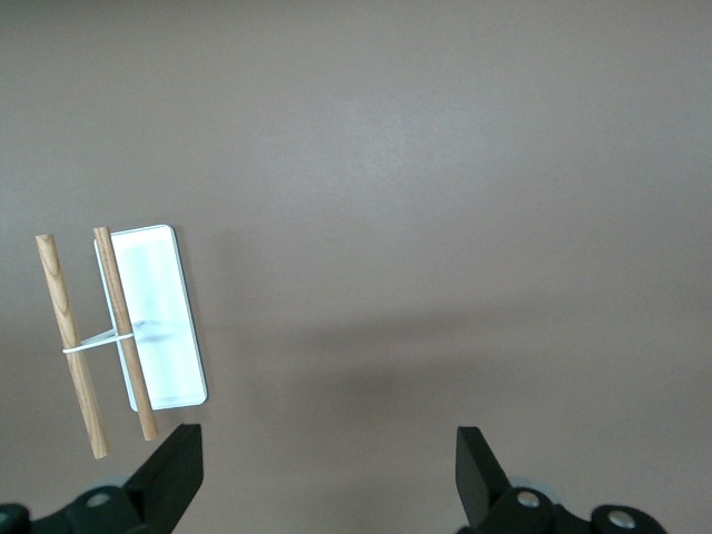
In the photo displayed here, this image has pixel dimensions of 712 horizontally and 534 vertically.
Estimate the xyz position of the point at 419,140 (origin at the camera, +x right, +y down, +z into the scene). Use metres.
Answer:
(0.071, -0.155, 0.508)

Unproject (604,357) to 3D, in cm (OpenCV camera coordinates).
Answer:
(30.1, 10.5, 52.6)

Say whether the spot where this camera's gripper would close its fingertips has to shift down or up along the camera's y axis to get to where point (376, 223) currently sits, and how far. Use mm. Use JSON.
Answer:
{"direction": "up", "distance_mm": 122}

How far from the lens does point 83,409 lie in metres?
0.44

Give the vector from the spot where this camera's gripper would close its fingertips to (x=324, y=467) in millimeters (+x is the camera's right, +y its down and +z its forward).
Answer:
(-37, 200, 410)

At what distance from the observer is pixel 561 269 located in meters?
0.52

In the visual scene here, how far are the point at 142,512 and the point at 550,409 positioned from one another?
53.3cm

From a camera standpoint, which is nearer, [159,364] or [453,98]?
[453,98]

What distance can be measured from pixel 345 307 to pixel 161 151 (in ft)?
0.98

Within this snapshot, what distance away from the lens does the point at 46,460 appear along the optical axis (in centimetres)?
60.5

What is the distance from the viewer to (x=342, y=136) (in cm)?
51.4

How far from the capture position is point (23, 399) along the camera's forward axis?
594 mm

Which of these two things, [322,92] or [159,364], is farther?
[159,364]

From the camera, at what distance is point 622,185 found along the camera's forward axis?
497 millimetres

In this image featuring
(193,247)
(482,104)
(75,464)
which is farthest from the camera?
(75,464)

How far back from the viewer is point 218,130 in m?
0.52

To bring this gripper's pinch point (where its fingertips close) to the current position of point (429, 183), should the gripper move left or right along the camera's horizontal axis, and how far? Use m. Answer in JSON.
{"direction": "right", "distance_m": 0.094}

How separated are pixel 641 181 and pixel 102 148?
0.65m

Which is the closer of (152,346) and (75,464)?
(152,346)

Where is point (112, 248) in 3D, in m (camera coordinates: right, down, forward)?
(-0.261, -0.025, 0.453)

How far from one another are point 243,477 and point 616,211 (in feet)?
1.92

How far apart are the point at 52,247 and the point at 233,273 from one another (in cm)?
19.1

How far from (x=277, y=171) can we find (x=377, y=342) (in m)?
0.24

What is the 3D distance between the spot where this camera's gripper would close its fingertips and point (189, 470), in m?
0.05

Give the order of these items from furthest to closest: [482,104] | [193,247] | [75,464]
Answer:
[75,464] → [193,247] → [482,104]

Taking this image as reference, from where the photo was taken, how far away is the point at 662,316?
51.4 centimetres

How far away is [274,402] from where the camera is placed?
56.7cm
